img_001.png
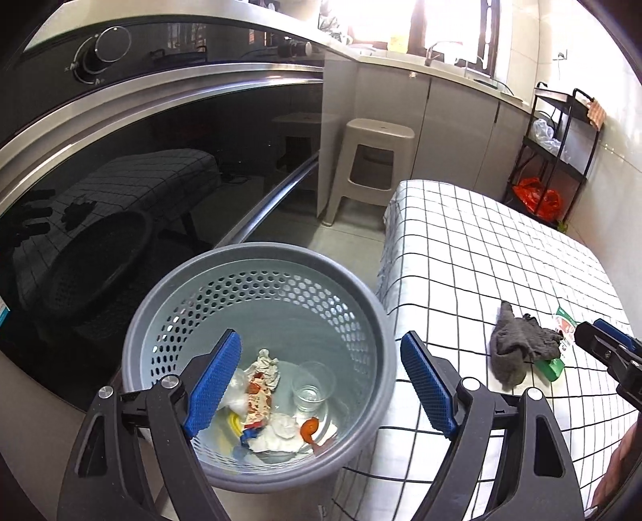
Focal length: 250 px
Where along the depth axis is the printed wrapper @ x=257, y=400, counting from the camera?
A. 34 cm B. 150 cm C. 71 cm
A

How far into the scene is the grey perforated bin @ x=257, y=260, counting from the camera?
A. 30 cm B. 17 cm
A

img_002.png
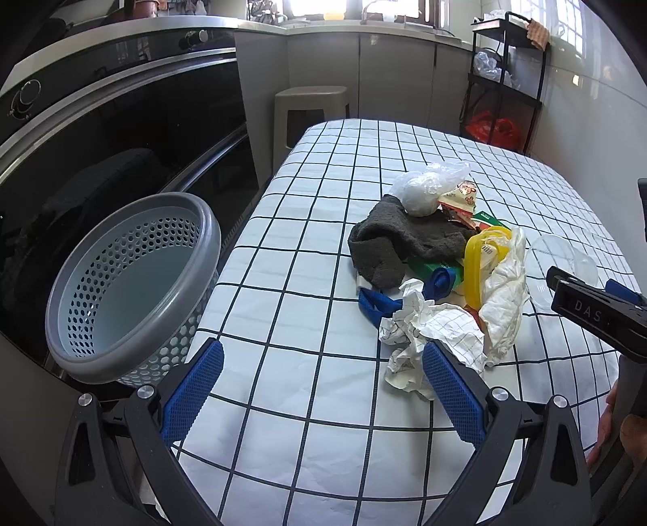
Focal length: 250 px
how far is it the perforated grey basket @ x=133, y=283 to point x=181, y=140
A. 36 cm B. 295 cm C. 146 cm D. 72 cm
A

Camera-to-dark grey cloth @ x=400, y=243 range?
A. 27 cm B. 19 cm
B

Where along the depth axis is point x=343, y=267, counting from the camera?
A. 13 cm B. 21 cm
B

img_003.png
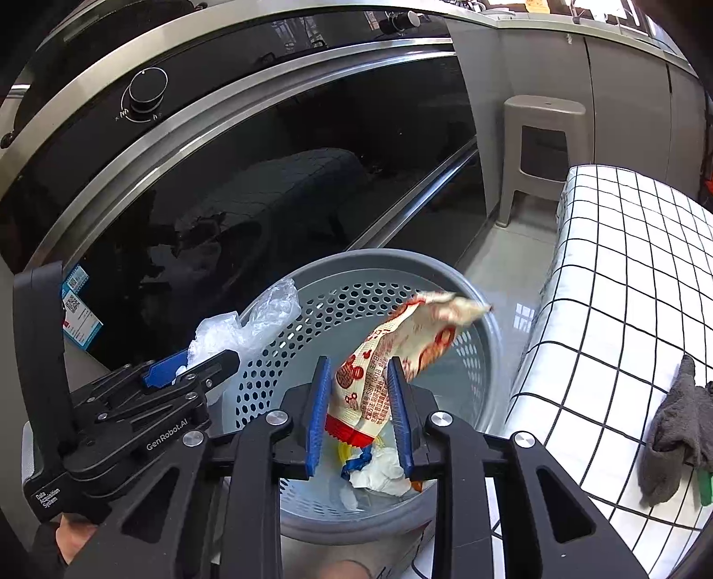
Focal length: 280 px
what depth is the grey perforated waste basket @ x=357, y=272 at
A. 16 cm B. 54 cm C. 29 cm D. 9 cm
C

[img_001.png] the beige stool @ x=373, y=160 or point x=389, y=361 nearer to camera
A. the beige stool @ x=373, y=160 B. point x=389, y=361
B

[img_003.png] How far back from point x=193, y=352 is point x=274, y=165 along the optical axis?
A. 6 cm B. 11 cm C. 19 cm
B

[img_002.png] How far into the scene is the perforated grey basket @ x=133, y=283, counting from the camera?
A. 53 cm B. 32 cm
B

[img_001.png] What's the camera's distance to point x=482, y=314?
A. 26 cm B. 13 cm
A

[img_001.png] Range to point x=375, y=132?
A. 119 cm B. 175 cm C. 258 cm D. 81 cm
D

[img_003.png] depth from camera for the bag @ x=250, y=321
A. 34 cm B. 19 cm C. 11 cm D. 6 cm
B

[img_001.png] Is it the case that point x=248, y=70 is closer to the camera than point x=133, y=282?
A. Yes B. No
B

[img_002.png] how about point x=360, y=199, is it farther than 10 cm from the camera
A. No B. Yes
B

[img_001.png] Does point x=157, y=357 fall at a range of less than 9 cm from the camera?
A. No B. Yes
A

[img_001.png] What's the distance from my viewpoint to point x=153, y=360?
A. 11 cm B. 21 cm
B

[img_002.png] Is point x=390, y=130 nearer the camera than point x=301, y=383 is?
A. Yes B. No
B

